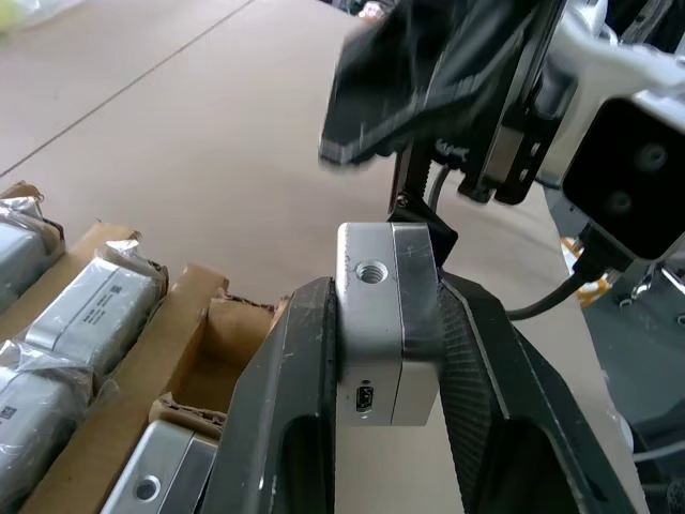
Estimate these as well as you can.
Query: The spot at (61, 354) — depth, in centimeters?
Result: Roughly 12.8 cm.
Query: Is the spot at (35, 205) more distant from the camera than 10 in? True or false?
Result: False.
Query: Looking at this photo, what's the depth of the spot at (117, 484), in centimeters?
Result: Roughly 11.3 cm.
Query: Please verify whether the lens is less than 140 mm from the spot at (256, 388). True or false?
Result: True.
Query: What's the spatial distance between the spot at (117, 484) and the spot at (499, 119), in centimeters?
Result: Roughly 14.9 cm.
